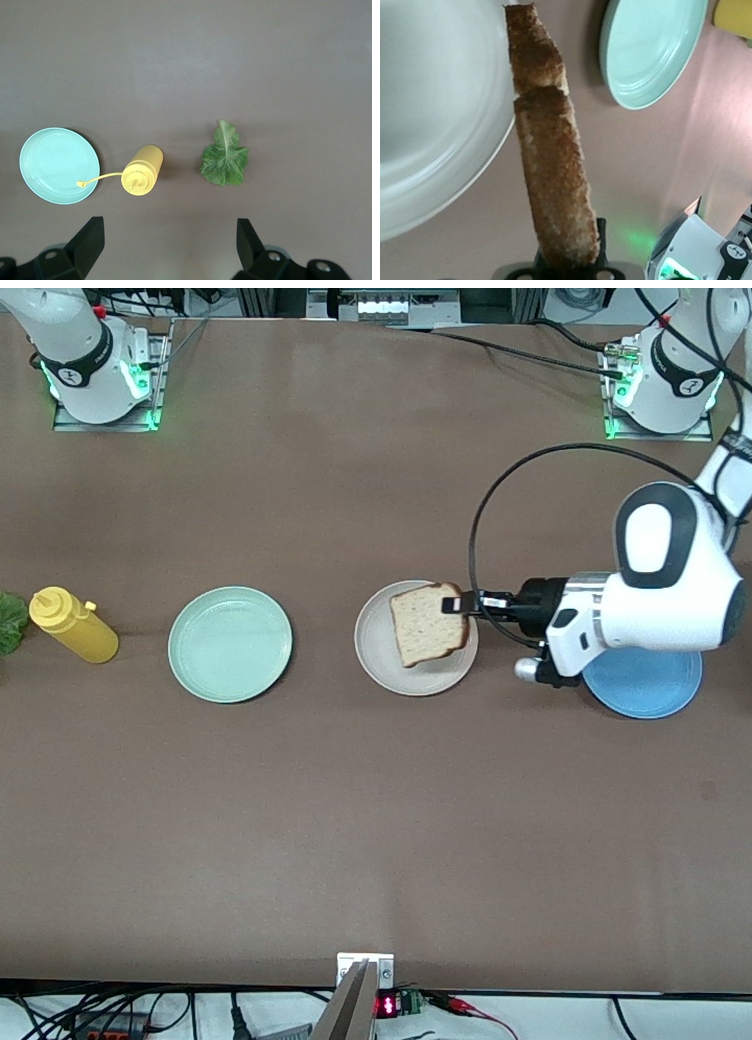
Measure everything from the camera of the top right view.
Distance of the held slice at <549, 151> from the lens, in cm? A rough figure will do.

approx. 12 centimetres

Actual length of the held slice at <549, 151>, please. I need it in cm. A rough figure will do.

approx. 9 centimetres

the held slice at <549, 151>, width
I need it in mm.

approx. 16 millimetres

